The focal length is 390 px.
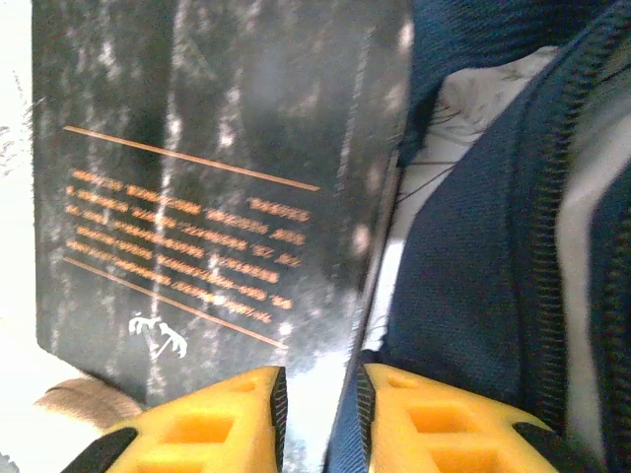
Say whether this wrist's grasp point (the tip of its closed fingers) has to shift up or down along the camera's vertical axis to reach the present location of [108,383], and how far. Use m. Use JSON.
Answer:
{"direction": "down", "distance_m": 0.028}

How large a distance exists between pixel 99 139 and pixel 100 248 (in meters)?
0.04

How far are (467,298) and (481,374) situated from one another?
0.65 inches

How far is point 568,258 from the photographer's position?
73 millimetres

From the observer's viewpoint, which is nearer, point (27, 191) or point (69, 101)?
point (69, 101)

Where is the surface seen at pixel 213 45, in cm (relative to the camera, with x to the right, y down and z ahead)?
(-3.2, -5.7, 11.5)

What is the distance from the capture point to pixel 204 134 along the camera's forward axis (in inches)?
4.80

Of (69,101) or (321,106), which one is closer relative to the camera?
(321,106)

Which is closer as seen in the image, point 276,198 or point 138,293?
point 276,198

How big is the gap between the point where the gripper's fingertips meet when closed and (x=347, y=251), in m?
0.04

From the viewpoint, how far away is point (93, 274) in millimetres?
153

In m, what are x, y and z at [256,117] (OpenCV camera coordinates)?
(-0.018, -0.035, 0.114)

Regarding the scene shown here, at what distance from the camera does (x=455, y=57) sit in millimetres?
101

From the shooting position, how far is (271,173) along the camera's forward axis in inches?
4.58

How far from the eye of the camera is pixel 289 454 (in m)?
0.14

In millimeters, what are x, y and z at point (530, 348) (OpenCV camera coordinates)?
(42, 22, 75)

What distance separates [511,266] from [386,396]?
37 millimetres

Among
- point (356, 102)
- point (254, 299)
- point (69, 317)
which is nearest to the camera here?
point (356, 102)

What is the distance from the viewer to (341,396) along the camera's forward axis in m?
0.12

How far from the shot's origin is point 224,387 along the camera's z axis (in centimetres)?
7.8

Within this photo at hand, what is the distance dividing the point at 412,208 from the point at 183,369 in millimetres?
102

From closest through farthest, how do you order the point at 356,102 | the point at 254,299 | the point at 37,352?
the point at 356,102, the point at 254,299, the point at 37,352

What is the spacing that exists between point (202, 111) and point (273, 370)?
3.22 inches

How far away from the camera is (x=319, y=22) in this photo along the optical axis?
0.10 meters

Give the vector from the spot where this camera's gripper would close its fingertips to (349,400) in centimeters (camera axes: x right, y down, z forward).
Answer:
(0.9, 1.6, 2.7)

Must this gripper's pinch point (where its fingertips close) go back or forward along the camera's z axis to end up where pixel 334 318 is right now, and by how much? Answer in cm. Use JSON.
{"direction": "forward", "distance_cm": 2.6}

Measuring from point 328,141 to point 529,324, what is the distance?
2.65 inches
